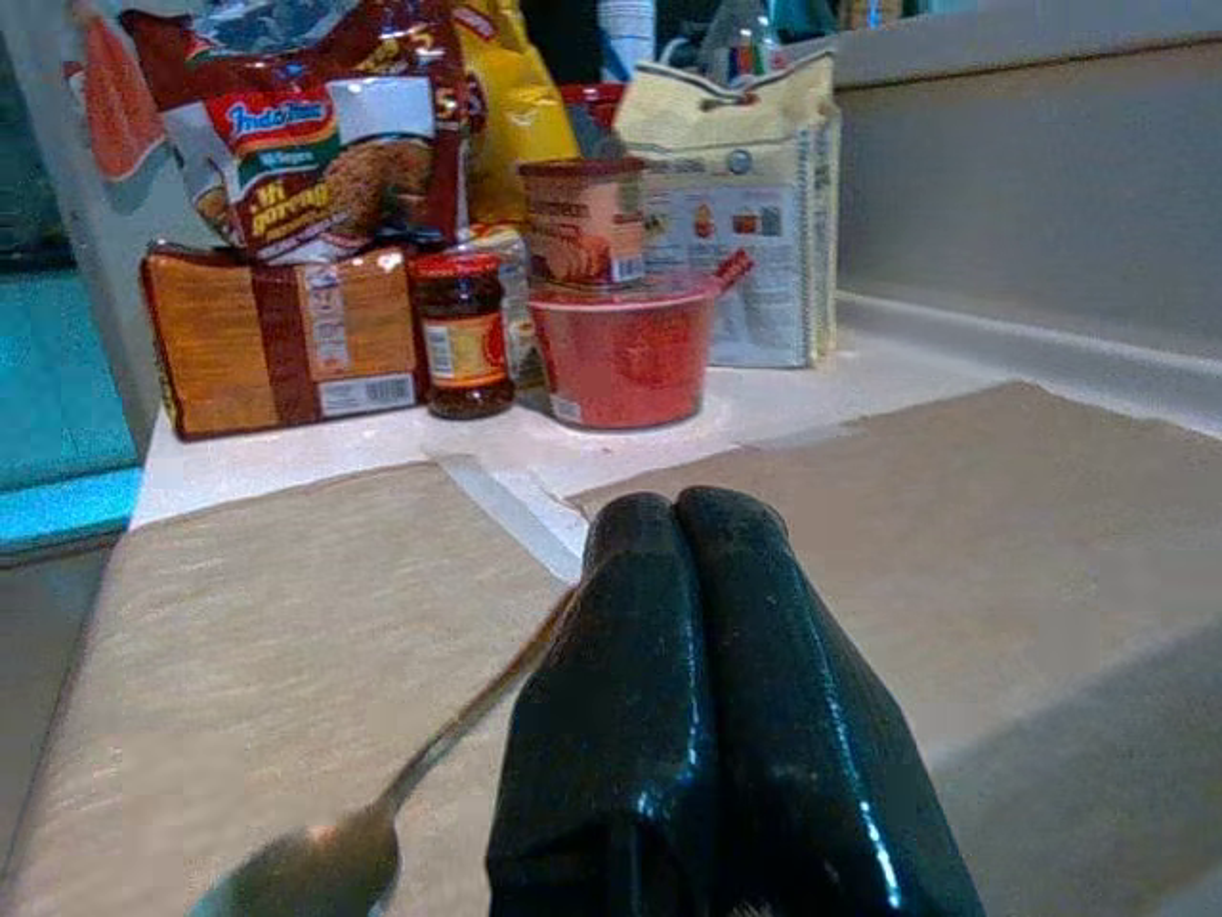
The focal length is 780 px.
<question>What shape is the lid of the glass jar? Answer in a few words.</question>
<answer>Round and flat</answer>
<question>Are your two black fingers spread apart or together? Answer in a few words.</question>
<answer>Closed together</answer>
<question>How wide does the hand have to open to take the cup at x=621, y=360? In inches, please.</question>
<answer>~4.1 inches</answer>
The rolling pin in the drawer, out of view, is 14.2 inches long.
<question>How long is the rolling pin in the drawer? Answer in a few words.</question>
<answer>14.2 inches</answer>
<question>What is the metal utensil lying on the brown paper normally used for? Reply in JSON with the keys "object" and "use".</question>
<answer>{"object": "spoon", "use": "eating, stirring or scooping food"}</answer>
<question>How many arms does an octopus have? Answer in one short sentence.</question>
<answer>An octopus has eight arms.</answer>
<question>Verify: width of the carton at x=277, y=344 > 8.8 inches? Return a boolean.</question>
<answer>False</answer>
